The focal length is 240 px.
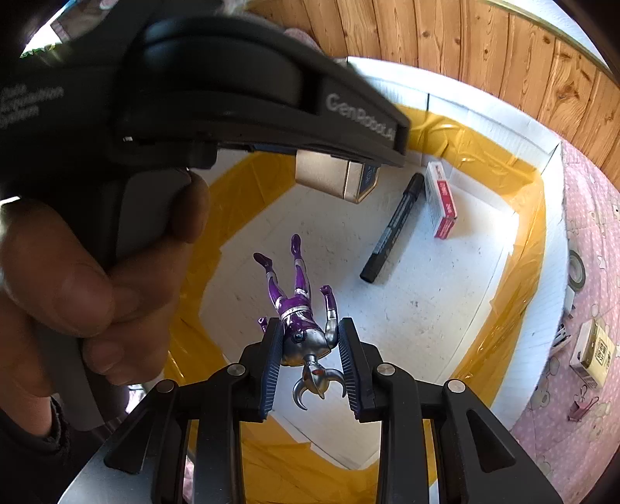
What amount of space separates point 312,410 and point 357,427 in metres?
0.04

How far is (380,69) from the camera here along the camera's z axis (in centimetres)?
16.8

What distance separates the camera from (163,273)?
70 mm

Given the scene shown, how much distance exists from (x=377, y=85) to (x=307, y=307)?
0.741 feet

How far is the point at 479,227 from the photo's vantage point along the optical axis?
20.0 centimetres

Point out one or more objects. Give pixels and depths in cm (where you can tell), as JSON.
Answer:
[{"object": "gold box", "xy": [337, 176], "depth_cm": 15.0}, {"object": "black marker", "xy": [391, 229], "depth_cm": 21.0}, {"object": "tape roll", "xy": [577, 271]}, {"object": "small yellow box", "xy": [597, 349]}, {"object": "stapler", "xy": [562, 335]}, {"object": "pink clip", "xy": [581, 403]}]

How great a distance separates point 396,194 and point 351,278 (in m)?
0.11

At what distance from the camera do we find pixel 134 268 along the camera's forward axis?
6.1 centimetres

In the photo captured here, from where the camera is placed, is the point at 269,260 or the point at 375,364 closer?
the point at 375,364

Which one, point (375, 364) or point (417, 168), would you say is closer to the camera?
point (375, 364)

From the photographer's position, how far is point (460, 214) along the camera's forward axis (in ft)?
0.69

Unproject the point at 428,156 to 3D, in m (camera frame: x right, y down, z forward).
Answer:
(0.134, -0.120, 0.225)

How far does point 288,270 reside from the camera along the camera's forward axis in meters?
0.23

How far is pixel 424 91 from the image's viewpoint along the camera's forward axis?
0.16 metres

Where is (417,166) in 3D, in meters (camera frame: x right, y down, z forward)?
(0.127, -0.114, 0.245)

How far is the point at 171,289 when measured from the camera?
2.91 inches

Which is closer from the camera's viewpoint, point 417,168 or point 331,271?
point 331,271

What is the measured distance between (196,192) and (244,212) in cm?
13.9
